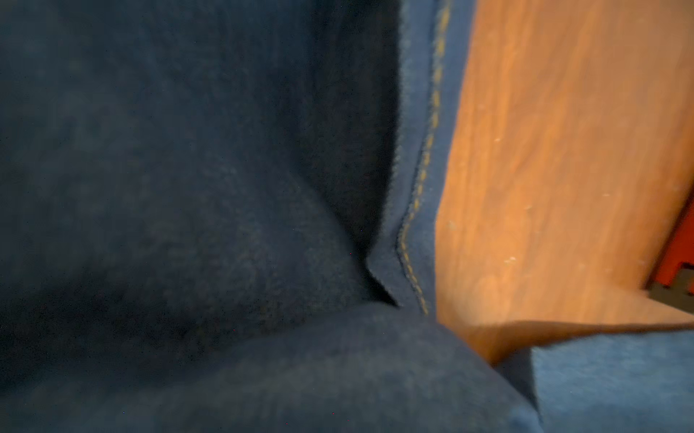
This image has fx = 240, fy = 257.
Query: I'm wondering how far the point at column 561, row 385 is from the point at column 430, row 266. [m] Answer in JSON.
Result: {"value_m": 0.105}
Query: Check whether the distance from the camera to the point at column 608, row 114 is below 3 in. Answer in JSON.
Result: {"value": false}
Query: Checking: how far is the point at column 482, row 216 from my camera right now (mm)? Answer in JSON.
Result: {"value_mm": 108}
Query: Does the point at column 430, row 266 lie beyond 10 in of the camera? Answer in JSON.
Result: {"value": false}
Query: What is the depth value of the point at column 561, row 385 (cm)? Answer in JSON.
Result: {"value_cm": 13.0}
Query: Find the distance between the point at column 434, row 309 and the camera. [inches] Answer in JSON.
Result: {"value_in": 4.3}
